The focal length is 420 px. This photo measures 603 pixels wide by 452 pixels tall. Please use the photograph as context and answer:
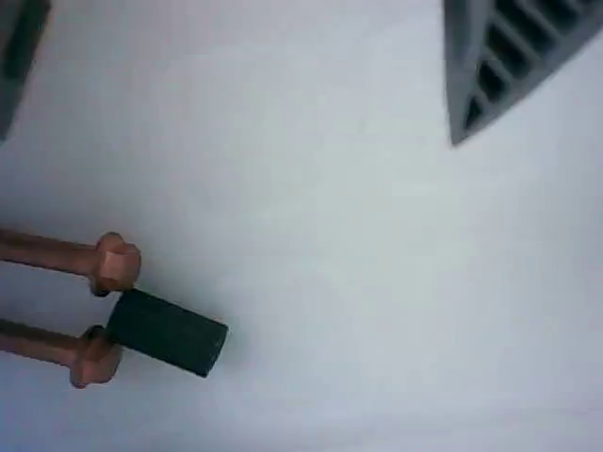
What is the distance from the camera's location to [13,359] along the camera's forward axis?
253 millimetres

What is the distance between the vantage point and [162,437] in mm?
252

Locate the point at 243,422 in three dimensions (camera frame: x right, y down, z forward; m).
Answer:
(-0.034, 0.117, 0.255)

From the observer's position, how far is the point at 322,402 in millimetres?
260

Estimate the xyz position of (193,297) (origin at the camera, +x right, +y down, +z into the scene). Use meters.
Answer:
(-0.068, 0.045, 0.268)

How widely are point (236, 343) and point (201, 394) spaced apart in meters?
0.04

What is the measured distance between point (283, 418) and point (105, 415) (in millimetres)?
104

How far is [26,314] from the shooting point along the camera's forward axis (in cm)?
25.9

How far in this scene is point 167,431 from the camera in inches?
9.93

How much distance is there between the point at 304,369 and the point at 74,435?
0.14 metres

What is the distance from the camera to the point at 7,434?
0.25 meters

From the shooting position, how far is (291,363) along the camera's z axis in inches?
10.33

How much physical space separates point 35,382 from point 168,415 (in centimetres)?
8.1

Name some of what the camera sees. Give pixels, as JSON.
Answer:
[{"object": "bolts", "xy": [57, 254]}]

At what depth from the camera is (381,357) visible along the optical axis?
0.880 ft
